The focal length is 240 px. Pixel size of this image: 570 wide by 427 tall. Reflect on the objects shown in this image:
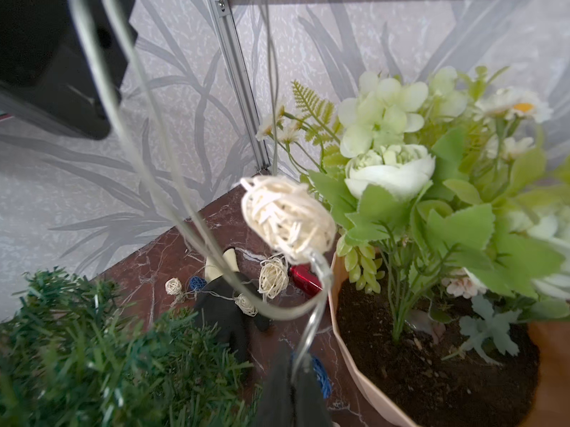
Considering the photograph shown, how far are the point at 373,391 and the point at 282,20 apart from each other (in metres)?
0.500

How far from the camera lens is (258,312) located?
1.294ft

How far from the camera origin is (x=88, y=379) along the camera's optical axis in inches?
4.03

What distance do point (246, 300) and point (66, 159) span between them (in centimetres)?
44.5

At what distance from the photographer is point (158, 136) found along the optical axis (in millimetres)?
564

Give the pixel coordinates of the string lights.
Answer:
(289, 217)

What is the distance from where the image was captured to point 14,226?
1.587 feet

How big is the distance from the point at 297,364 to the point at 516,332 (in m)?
0.269

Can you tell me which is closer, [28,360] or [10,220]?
[28,360]

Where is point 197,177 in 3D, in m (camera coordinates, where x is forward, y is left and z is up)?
(0.665, 0.241, 0.091)

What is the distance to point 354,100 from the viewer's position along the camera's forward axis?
0.178m

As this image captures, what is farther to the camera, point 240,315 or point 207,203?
point 207,203

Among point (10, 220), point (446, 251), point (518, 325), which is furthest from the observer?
point (10, 220)

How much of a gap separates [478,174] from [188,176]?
2.088ft

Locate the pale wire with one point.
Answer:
[310,324]

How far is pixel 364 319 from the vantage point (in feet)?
0.867

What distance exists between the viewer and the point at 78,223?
54.7cm

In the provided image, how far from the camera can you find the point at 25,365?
0.355ft

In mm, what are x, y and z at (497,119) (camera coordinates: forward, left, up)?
(132, -118, 49)
